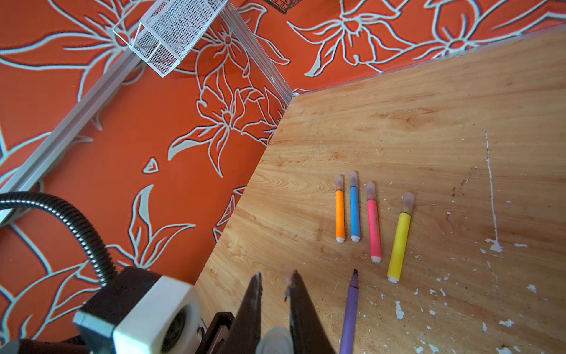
**If a perception system reported the blue pen @ (354,199)'s side relative to the gripper in the camera view without error, which side would it report, right or left?**
right

**If this image were rotated 180 degrees, which side of the gripper would the purple pen @ (348,315) be on, right or left?**
left

**Suppose someone nudged the blue pen @ (354,199) closer to the gripper. In the camera's view, would it shift left or right?**
left

**Printing this photo line by line beginning at the top, would the orange pen @ (340,237) start printing earlier than the purple pen @ (348,315)?**
yes

